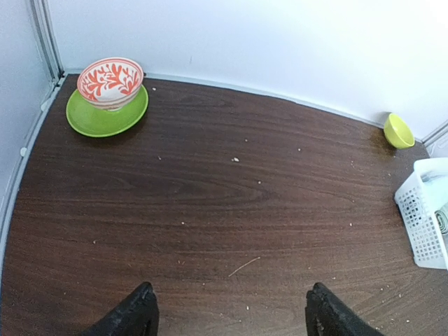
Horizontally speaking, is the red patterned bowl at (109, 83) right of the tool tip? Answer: no
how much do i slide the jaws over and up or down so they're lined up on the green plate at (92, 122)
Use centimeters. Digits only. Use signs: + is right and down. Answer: [-23.7, -2.6]
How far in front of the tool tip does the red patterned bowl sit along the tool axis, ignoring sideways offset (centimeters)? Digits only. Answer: 33.9
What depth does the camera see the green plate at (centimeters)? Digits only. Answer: 34.7
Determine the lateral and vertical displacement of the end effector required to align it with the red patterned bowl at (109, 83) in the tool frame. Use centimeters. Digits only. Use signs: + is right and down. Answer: [-22.3, -8.7]
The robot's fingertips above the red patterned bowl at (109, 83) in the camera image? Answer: no
